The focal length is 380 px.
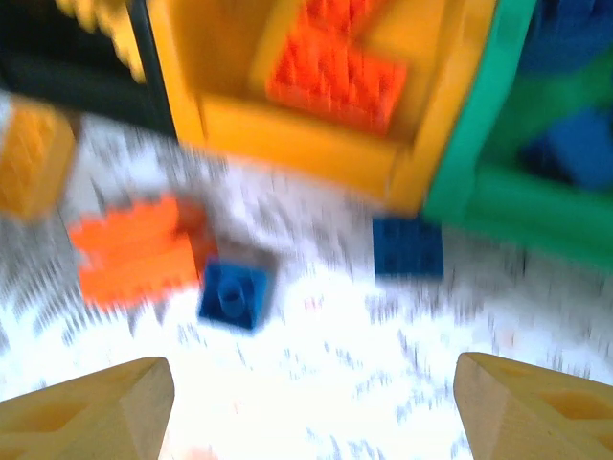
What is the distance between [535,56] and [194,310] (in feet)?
0.693

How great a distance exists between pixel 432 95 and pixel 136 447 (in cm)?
13.2

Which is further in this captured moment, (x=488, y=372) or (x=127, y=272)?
(x=127, y=272)

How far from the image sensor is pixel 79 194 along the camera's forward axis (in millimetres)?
230

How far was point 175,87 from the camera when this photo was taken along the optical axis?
161 mm

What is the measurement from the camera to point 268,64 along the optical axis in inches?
8.25

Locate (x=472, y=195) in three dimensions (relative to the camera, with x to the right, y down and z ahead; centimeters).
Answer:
(6.5, -1.3, 14.8)

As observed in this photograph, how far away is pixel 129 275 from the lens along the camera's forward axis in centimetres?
18.5

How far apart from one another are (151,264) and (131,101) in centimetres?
8.0

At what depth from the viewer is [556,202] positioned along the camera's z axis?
14.0cm

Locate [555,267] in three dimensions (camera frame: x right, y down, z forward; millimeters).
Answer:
(120, 19, 180)

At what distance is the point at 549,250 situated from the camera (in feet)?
0.505

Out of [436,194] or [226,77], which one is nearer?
[436,194]

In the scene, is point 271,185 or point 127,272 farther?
point 271,185

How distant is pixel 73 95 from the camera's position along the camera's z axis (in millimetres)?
192

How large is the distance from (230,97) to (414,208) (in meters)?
0.113

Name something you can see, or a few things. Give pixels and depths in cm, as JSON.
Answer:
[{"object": "green bin", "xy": [507, 200], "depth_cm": 14.5}]

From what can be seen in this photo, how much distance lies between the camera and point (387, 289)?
19.3cm
